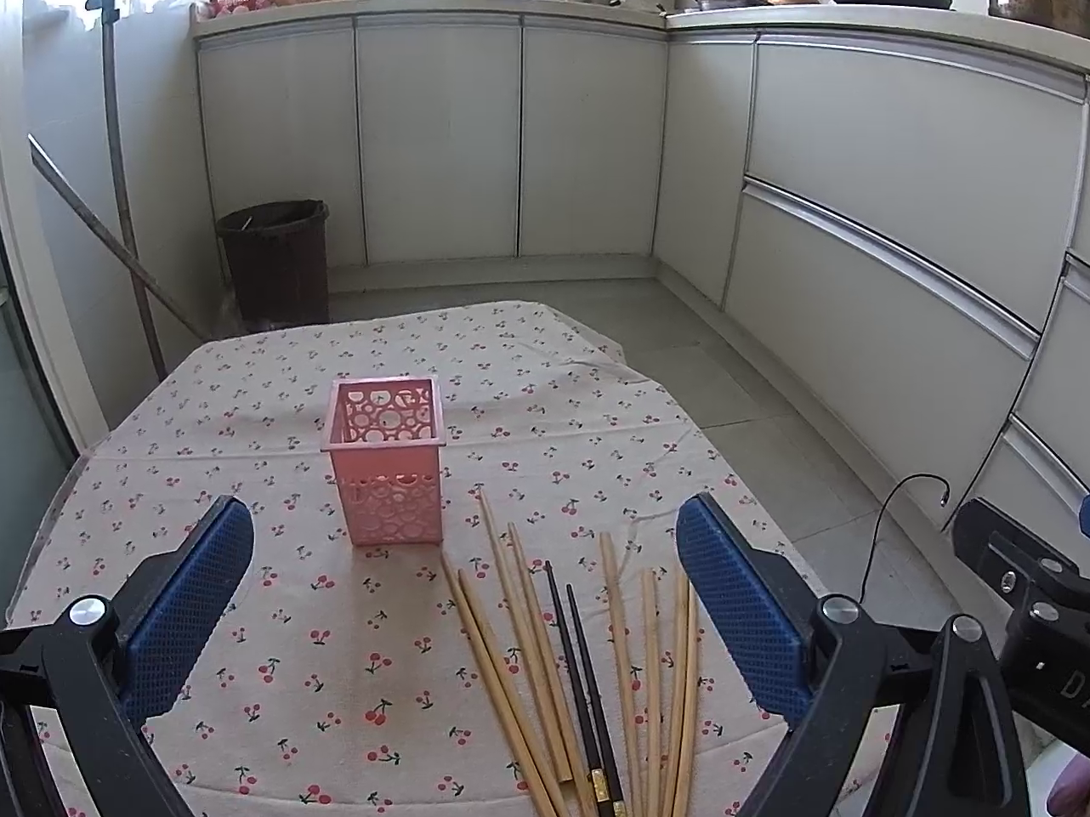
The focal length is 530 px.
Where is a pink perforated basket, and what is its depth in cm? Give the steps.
Location: (384, 424)
Edges: (381, 378), (387, 543)
Span in pixels = √((387 - 381)² + (543 - 378)²) = 165 px
Physical span ≈ 12.0 cm
Distance from the camera = focal length × physical span / span in pixels = 530 × 12.0 / 165 = 38.5 cm
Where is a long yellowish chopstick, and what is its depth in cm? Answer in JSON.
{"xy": [606, 543], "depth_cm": 35.7}
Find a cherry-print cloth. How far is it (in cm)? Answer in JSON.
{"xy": [332, 739], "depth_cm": 23.0}
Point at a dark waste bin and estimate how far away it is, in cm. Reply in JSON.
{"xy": [276, 244], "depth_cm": 100.7}
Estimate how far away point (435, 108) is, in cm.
117.2
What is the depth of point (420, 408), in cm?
38.6
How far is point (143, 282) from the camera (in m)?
0.620
